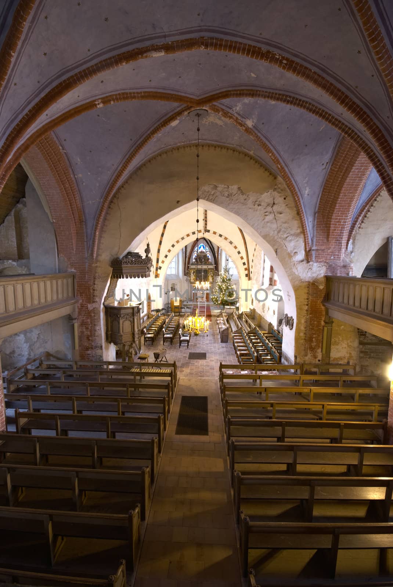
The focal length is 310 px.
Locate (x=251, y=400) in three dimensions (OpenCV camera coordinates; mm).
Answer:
(1187, 2307, 6555)

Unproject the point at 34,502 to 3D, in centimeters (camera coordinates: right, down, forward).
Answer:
(-228, 294, 429)

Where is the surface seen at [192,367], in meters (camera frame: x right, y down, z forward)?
(-0.16, 3.11, 12.88)

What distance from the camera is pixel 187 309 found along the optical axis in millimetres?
28188

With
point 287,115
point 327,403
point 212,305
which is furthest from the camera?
point 212,305

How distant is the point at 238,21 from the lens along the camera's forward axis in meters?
5.14

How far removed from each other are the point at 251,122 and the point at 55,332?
967 cm

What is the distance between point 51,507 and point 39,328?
320 inches

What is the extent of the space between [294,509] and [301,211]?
862 centimetres

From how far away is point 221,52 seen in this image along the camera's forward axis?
6.25 metres

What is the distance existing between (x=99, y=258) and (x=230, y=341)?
965 centimetres

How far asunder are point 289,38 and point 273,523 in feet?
23.6

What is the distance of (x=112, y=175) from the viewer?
9.98 metres

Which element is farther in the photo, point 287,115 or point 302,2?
point 287,115

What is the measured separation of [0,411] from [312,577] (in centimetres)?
605

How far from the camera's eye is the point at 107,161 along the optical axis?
31.8 ft

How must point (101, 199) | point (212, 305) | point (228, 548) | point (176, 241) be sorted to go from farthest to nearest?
1. point (212, 305)
2. point (176, 241)
3. point (101, 199)
4. point (228, 548)

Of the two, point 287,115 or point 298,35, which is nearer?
point 298,35

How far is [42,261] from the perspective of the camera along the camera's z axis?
10.8 meters

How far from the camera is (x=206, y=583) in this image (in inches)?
133

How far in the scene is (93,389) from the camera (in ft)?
27.6

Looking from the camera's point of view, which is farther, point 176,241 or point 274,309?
point 176,241

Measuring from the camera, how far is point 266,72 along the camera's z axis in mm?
6539
